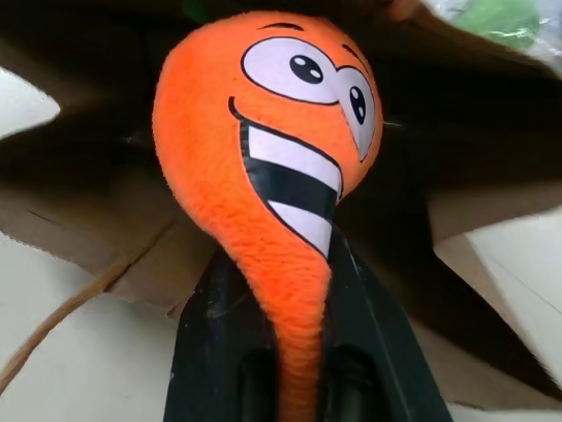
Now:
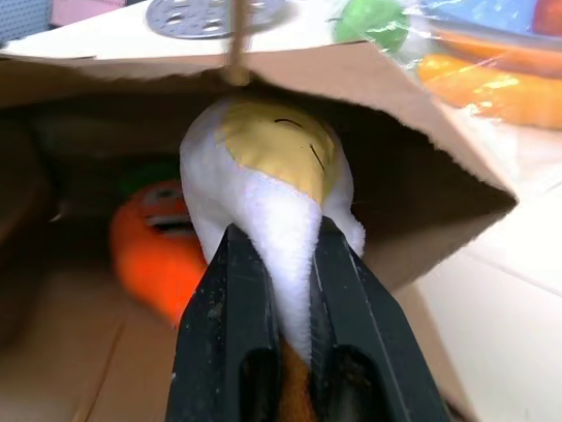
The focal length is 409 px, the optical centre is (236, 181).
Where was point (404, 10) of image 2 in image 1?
[540, 20]
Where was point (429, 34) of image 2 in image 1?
[560, 52]
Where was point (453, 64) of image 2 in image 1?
out of view
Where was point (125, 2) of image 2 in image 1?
out of view
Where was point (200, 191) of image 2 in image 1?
moved
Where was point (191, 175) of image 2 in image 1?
moved
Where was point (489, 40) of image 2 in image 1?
out of view
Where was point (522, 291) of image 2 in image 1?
out of view
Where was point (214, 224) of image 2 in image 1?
moved
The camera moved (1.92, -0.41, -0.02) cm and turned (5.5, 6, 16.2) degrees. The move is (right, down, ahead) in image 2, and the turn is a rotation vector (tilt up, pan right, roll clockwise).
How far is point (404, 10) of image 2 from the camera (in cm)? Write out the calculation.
In image 1: (540, 20)
Lens distortion: small
With the camera's turn undone = (540, 20) rotated by (-5.5, -6, -16.2) degrees = (424, 7)
Disparity in x = 424 - 404 = 20 px
Pixels from centre = 424 - 236 = 188 px
Depth = (focal length × move right - pixels from centre × move ahead) / disparity = (409 × 1.92 - 188 × (-0.02)) / 20 = (785.28 - (-3.76)) / 20 = 789.04 / 20 = 39.5 cm
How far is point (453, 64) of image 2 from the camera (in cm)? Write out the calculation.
In image 1: out of view, so can't triangulate
Estimated depth ≈ 34.4 cm
